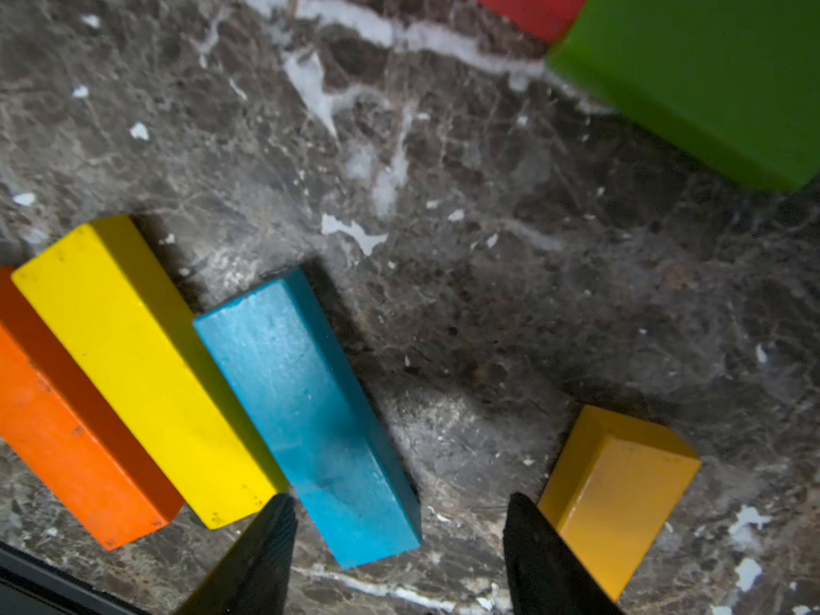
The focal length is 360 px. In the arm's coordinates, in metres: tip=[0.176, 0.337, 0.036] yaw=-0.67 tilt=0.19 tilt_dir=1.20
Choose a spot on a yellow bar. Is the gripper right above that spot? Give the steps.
Yellow bar: at (624, 472)
Where the gripper would land: (400, 462)
Error right in the image ≈ 0.063 m
Error up in the image ≈ 0.004 m
Image right, in the arm's axes = (cos(yaw), sin(yaw)) = (cos(-0.67), sin(-0.67)) = (0.784, -0.621)
Image up, in the arm's axes = (-sin(yaw), cos(yaw)) = (0.621, 0.784)
Move = error right * image right + error up * image up = 0.063 * (0.784, -0.621) + 0.004 * (0.621, 0.784) = (0.052, -0.036) m
New position = tip + move = (0.176, 0.337) + (0.052, -0.036) = (0.228, 0.301) m
Length of the move = sqrt(0.052^2 + (-0.036)^2) = 0.063 m
Lined up (within 0.02 m)? 0.063 >= 0.02, so no
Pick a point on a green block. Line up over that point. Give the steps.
Green block: at (748, 68)
Where the gripper would land: (400, 462)
Error right in the image ≈ 0.070 m
Error up in the image ≈ 0.097 m
Image right, in the arm's axes = (cos(yaw), sin(yaw)) = (cos(-0.67), sin(-0.67)) = (0.784, -0.621)
Image up, in the arm's axes = (-sin(yaw), cos(yaw)) = (0.621, 0.784)
Move = error right * image right + error up * image up = 0.070 * (0.784, -0.621) + 0.097 * (0.621, 0.784) = (0.115, 0.033) m
New position = tip + move = (0.176, 0.337) + (0.115, 0.033) = (0.291, 0.370) m
Length of the move = sqrt(0.115^2 + 0.033^2) = 0.120 m
Already lined up (within 0.02 m)? 0.120 >= 0.02, so no
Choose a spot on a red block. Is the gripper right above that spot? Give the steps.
Red block: at (543, 4)
Where the gripper would land: (400, 462)
Error right in the image ≈ 0.027 m
Error up in the image ≈ 0.108 m
Image right, in the arm's axes = (cos(yaw), sin(yaw)) = (cos(-0.67), sin(-0.67)) = (0.784, -0.621)
Image up, in the arm's axes = (-sin(yaw), cos(yaw)) = (0.621, 0.784)
Move = error right * image right + error up * image up = 0.027 * (0.784, -0.621) + 0.108 * (0.621, 0.784) = (0.088, 0.068) m
New position = tip + move = (0.176, 0.337) + (0.088, 0.068) = (0.264, 0.405) m
Length of the move = sqrt(0.088^2 + 0.068^2) = 0.111 m
Lined up (within 0.02 m)? 0.111 >= 0.02, so no
